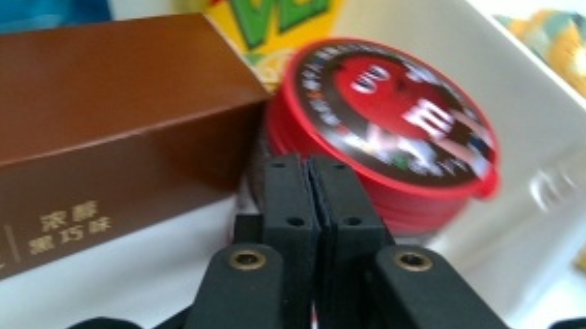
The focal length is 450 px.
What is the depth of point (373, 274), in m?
0.075
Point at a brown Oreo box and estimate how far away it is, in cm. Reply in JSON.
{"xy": [27, 143], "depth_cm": 11.0}
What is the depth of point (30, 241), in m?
0.131
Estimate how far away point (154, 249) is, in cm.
16.3
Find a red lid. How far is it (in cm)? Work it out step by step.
Location: (369, 108)
Endpoints: (289, 66), (483, 197)
Size in the image = sqrt((483 - 289)^2 + (197 - 66)^2) = 234 px
Physical size: about 6.0 cm
Distance = focal length * physical size / size in the image = 450 * 6.0 / 234 = 11.5 cm
